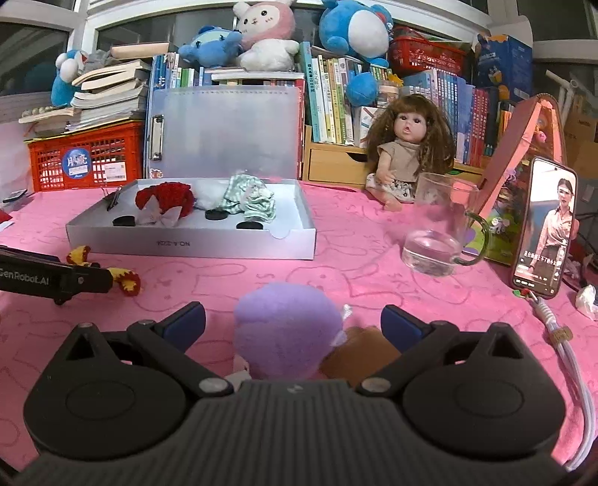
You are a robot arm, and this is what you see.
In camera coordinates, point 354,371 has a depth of 16 cm.
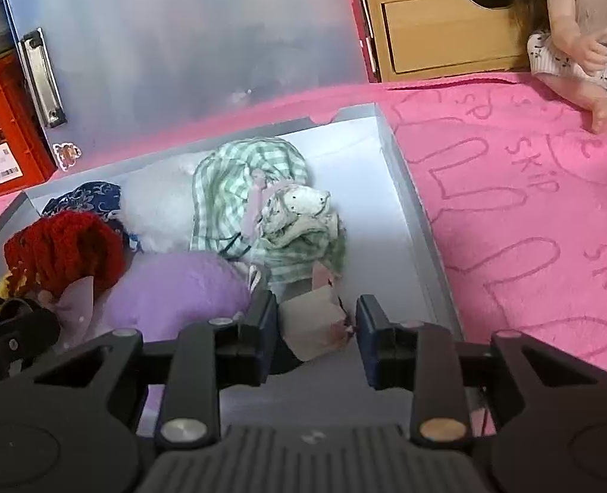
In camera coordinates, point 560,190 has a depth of 22 cm.
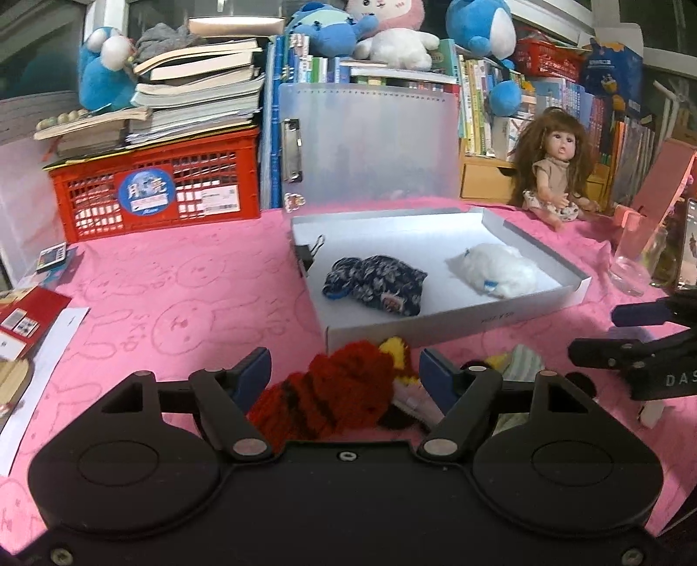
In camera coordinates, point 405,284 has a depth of 28 cm.
